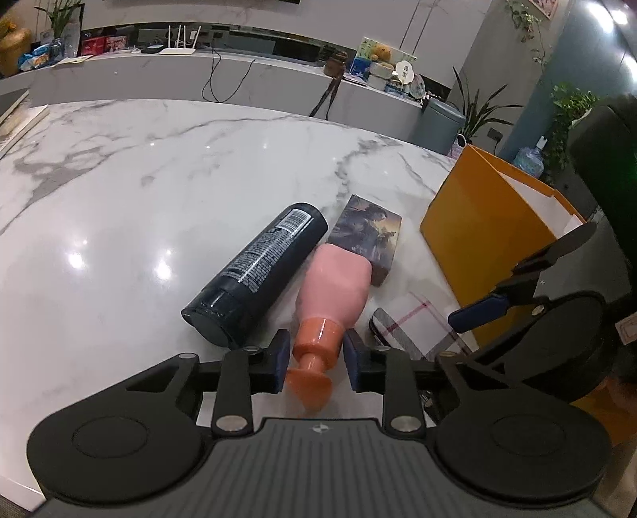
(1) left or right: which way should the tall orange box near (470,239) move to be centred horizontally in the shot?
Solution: left
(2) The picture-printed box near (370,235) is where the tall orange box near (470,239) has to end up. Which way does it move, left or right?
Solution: left
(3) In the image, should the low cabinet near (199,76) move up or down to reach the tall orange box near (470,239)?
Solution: down
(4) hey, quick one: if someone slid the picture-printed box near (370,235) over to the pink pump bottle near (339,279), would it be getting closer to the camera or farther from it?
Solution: closer
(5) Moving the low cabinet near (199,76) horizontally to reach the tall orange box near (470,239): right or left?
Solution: right
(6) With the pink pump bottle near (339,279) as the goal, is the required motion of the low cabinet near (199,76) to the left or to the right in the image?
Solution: right
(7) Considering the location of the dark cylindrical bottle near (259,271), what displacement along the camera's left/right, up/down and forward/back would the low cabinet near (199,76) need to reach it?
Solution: 59.3 cm to the right; 99.6 cm down; 105.7 cm back
